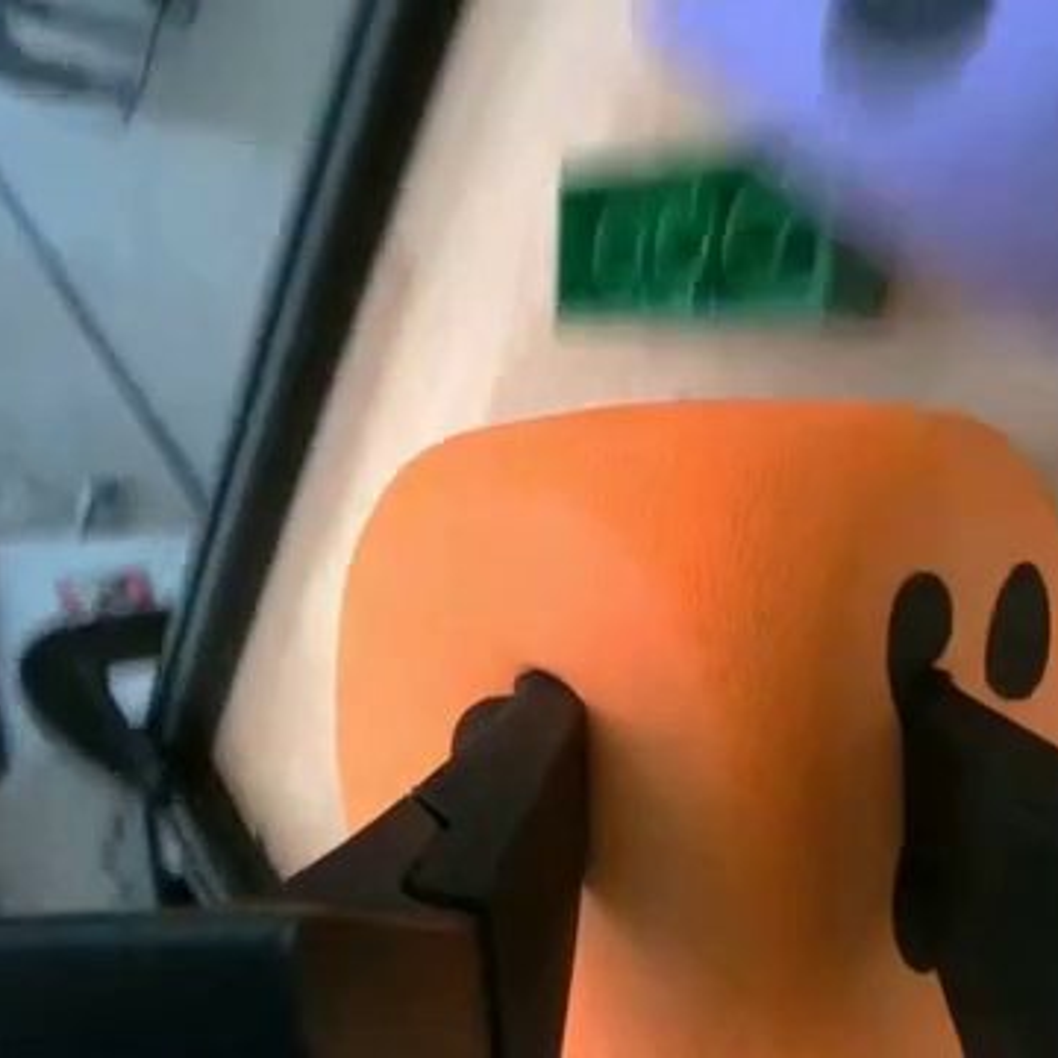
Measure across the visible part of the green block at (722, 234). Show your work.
Real size ≈ 3.1 cm
Opposite edges: (721, 317), (724, 161)
Size in pixels = √((724 - 721)² + (317 - 161)²) = 156 px
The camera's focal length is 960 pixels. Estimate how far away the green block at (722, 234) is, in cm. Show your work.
Distance from the camera = focal length × real size / size in pixels = 960 × 3.1 / 156 = 19.1 cm
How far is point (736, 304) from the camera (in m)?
0.196
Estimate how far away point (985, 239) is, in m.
0.108
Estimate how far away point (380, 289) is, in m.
0.276
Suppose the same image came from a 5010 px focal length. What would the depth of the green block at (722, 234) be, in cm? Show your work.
Distance from the camera = focal length × real size / size in pixels = 5010 × 3.1 / 156 = 99.6 cm
